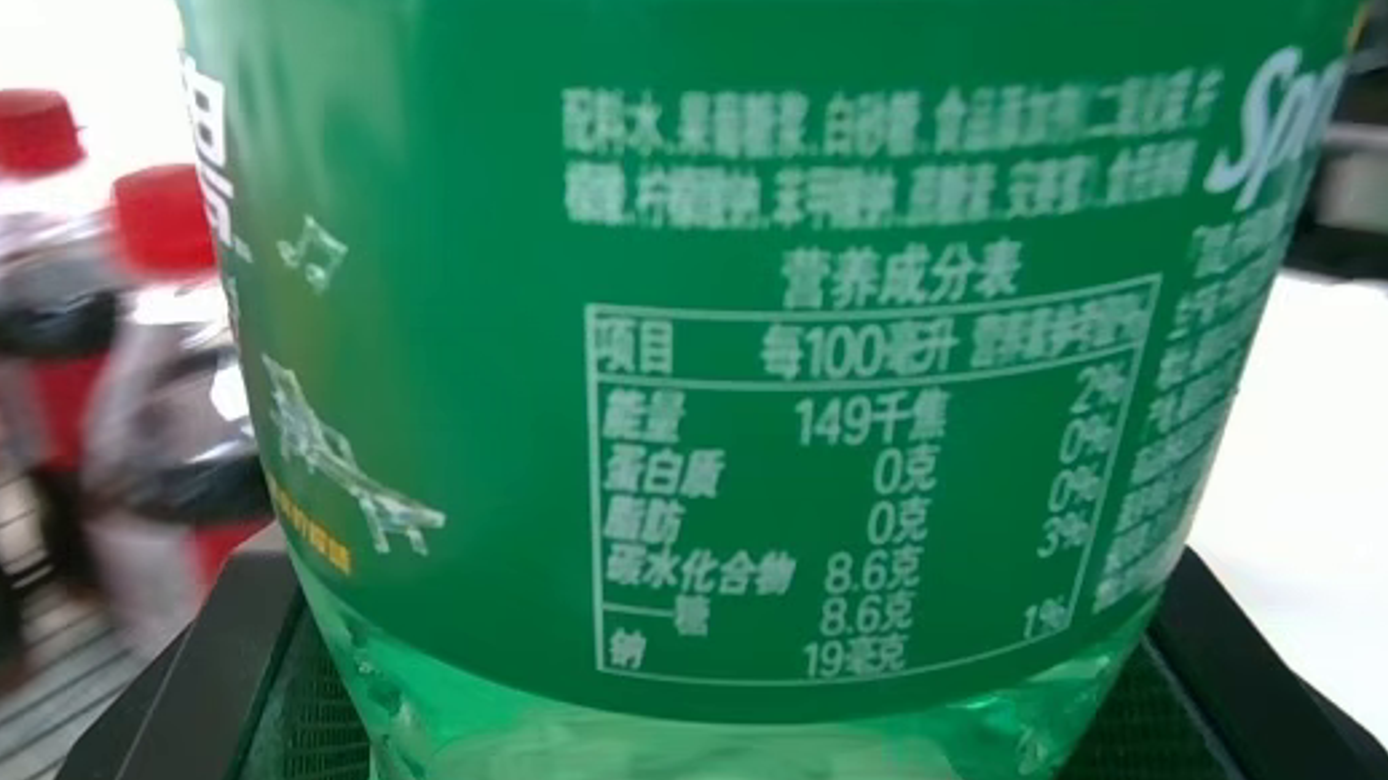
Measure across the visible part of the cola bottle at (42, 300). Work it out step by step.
True span ≈ 13.3 cm
Endpoints: (37, 91), (50, 560)
Span in the image = sqrt((50 - 37)^2 + (560 - 91)^2) = 469 px
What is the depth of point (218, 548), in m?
0.21
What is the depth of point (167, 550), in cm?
21.2
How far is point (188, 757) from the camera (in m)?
0.06
